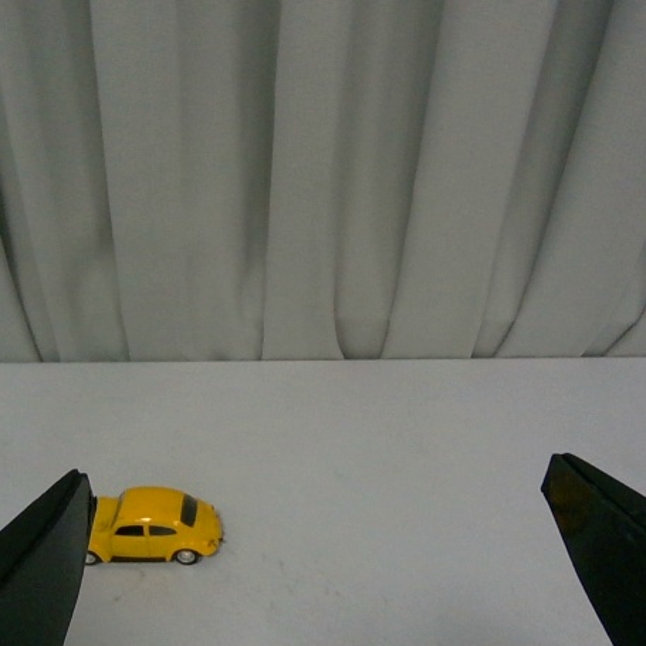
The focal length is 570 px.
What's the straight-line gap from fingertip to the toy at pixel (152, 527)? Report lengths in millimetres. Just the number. 307
